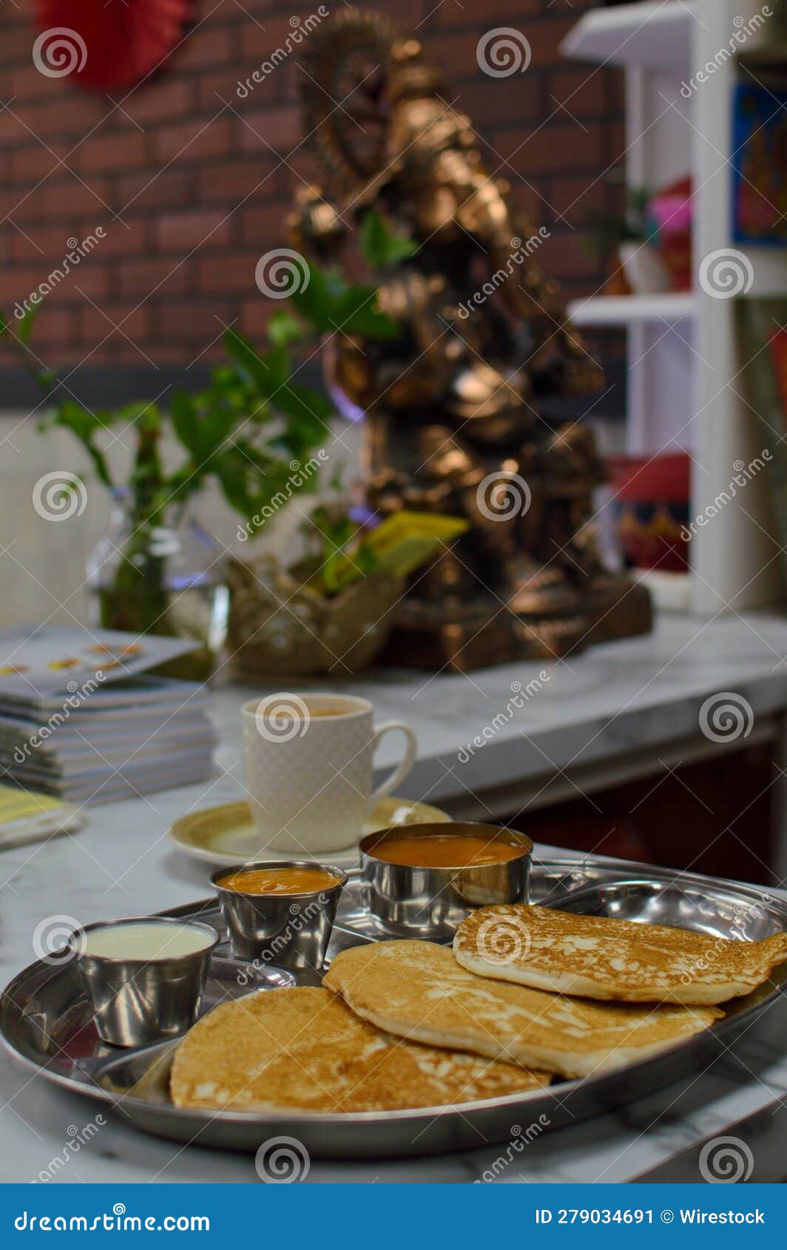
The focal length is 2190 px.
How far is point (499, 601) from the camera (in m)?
1.630
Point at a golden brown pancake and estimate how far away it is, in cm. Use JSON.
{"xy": [501, 1012], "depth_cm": 92.4}
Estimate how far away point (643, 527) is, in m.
1.915
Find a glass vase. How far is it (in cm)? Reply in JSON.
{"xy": [160, 583], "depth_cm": 149.4}
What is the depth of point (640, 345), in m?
2.109
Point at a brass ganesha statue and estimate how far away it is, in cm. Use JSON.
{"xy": [455, 364], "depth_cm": 164.5}
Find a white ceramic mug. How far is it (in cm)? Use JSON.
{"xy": [315, 769], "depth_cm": 116.7}
